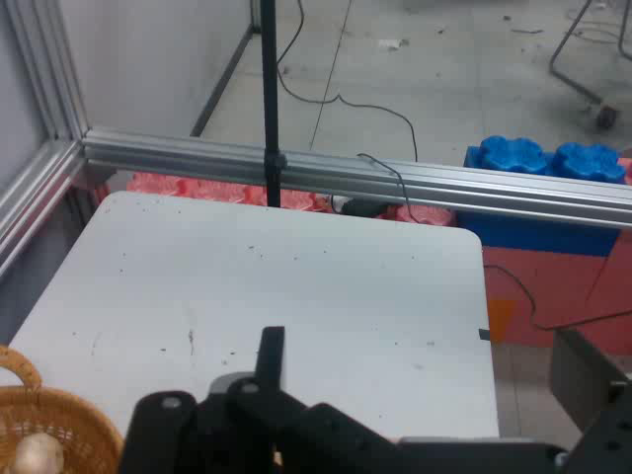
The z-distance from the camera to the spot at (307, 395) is 24.7 inches.
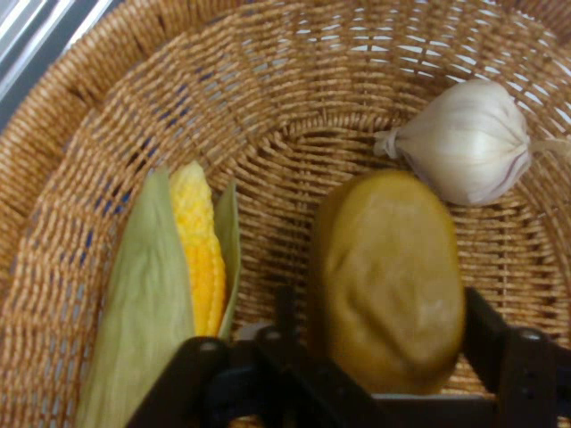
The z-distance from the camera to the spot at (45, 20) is 11.3 inches.
